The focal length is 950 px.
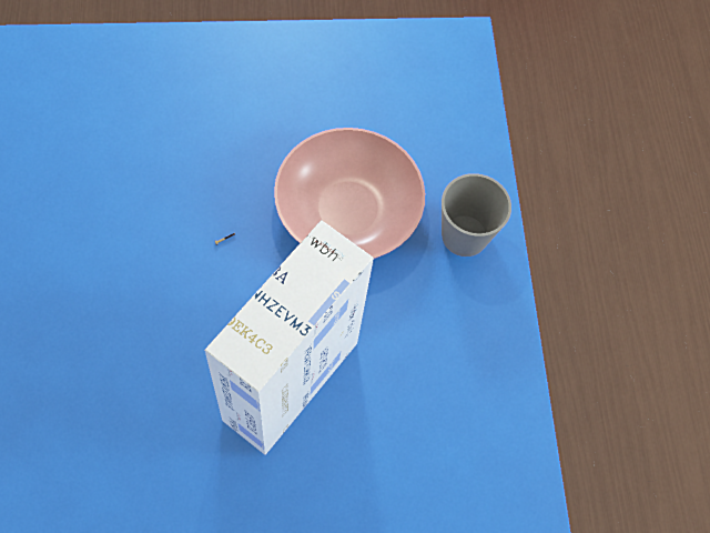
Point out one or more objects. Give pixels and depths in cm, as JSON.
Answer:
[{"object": "box", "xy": [290, 337], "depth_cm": 78.8}, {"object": "bowl", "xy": [351, 189], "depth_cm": 109.9}, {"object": "cup", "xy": [473, 213], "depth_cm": 108.8}]

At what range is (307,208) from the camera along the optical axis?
42.71 inches

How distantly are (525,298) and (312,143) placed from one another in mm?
298

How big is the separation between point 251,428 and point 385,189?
33.9 centimetres

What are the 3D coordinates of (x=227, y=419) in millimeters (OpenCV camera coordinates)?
(-128, 154, 953)

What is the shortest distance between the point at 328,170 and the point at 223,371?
1.234ft

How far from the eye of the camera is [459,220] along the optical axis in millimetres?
1091

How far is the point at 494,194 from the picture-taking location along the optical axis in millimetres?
1044

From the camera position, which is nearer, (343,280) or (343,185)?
(343,280)

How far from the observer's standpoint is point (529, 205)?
83.38 inches

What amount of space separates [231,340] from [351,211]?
34.2 centimetres

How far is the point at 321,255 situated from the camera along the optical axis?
0.82m

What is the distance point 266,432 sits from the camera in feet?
2.96

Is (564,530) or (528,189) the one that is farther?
(528,189)

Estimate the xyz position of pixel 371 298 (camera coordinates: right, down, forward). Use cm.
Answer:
(1.8, 3.5, 104.9)

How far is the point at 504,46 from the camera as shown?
7.529ft

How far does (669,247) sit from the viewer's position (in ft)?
6.88

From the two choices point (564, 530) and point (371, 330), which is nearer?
point (564, 530)
